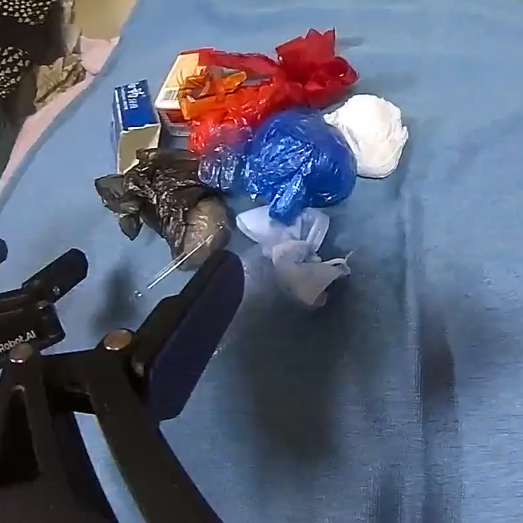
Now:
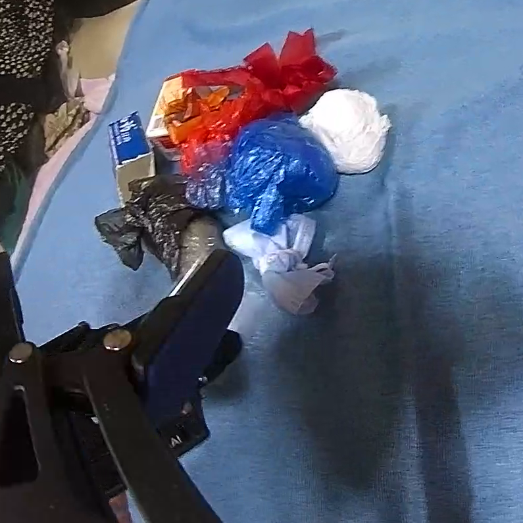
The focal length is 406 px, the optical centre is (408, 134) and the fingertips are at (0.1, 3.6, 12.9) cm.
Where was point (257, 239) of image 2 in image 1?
[273, 227]
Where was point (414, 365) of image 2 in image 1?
[419, 364]
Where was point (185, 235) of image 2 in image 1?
[193, 212]
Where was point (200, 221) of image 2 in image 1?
[210, 201]
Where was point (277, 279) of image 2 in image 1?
[291, 269]
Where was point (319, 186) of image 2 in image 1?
[342, 184]
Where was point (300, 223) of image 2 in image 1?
[316, 217]
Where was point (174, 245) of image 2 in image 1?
[181, 221]
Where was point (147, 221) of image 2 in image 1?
[152, 192]
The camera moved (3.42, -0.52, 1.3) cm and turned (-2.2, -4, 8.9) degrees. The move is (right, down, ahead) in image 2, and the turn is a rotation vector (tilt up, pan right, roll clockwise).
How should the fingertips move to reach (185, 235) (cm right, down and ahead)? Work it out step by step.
In image 1: (193, 212)
Lens distortion: too large to triangulate
Depth by eye ≈ 24.4 cm
Right of the camera ≈ -15.4 cm
Down from the camera ≈ 6.9 cm
Offset = (right, down, depth) - fingertips = (-15.4, 6.9, 24.4) - (0.1, 3.6, 12.9) = (-15.5, 3.3, 11.5) cm
Would closing now pinch that exact spot? no
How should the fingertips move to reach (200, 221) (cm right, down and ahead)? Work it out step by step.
In image 1: (210, 201)
Lens distortion: too large to triangulate
Depth by eye ≈ 25.4 cm
Right of the camera ≈ -14.6 cm
Down from the camera ≈ 6.1 cm
Offset = (right, down, depth) - fingertips = (-14.6, 6.1, 25.4) - (0.1, 3.6, 12.9) = (-14.7, 2.5, 12.5) cm
Would closing now pinch that exact spot? no
